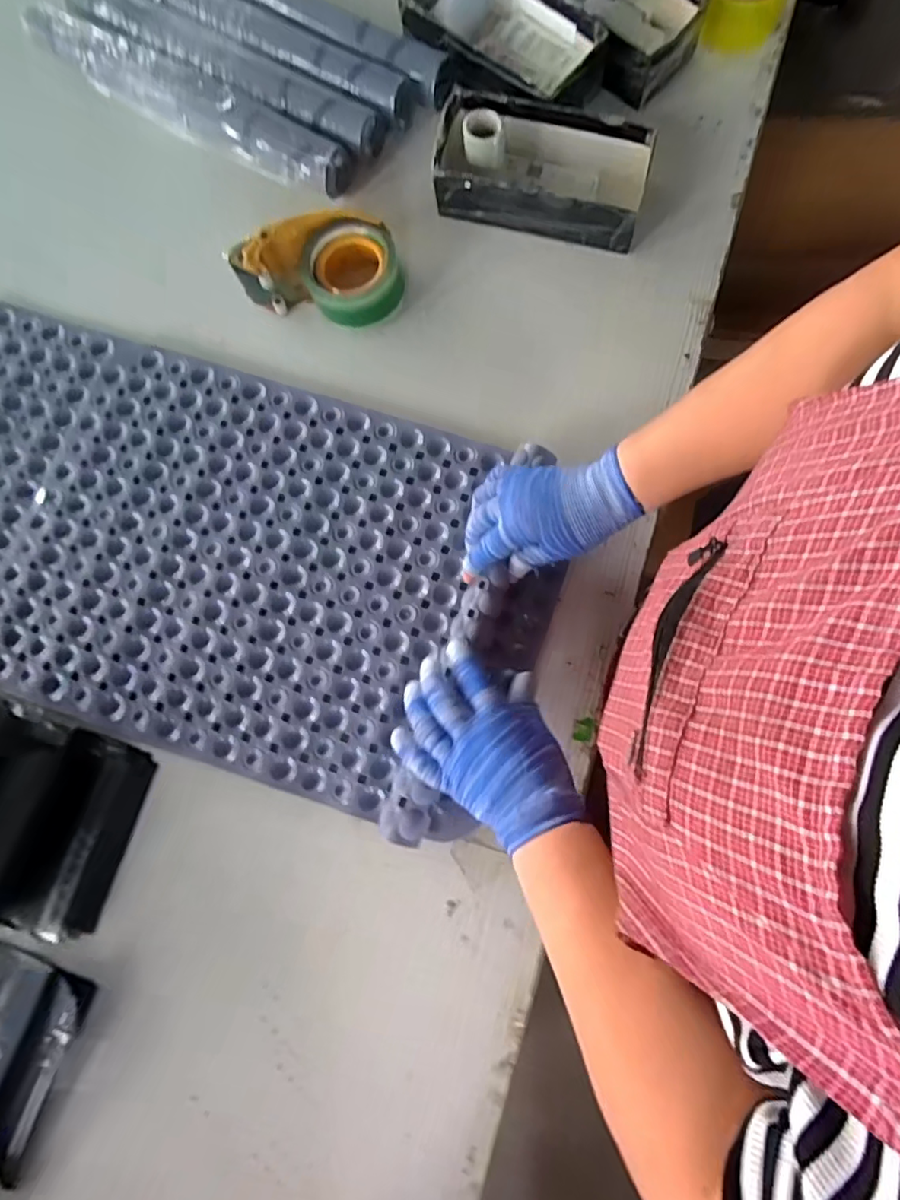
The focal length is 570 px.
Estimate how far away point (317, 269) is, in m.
0.55
